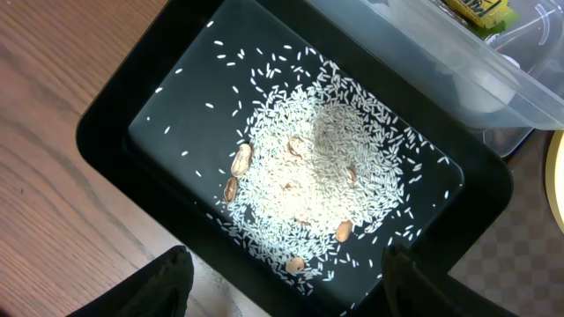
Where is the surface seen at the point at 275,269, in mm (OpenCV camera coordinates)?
(-7, 93, 241)

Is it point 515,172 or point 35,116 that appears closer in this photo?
point 515,172

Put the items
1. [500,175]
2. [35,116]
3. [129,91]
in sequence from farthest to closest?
[35,116], [129,91], [500,175]

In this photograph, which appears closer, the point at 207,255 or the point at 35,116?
the point at 207,255

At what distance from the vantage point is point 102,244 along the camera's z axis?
0.825 feet

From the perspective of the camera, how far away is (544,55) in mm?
220

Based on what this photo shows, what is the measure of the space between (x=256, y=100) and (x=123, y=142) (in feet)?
0.40

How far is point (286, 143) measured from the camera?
0.766 ft

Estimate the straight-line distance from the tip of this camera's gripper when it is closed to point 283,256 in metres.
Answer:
0.15

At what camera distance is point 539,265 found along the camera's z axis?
0.23 metres

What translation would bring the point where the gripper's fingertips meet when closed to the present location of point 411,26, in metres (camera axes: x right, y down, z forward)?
(0.069, -0.105, 0.057)

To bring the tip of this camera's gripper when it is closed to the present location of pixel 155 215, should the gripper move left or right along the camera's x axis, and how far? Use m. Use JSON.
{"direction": "left", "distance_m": 0.091}

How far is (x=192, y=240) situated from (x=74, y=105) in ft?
0.53

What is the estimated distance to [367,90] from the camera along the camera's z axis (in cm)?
23.0

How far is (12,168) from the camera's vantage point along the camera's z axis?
0.25m

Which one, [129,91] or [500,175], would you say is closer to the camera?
[500,175]

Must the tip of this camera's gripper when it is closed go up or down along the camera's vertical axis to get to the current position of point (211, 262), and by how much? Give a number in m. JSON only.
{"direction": "down", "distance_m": 0.041}

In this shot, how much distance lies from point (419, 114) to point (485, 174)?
64 millimetres

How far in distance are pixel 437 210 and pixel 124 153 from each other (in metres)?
0.27

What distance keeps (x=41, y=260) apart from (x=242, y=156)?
0.21 metres

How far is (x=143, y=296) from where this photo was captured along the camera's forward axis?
0.07 metres

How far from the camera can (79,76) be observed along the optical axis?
247mm

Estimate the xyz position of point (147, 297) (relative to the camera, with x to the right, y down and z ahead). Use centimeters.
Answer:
(-3.3, 3.3, 6.9)

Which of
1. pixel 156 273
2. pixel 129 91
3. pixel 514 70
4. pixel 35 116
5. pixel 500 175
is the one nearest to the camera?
pixel 156 273

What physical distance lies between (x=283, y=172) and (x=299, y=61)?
91mm

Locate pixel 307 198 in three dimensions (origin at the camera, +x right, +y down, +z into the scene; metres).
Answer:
(0.019, 0.032, 0.234)

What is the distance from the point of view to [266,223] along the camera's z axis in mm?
239
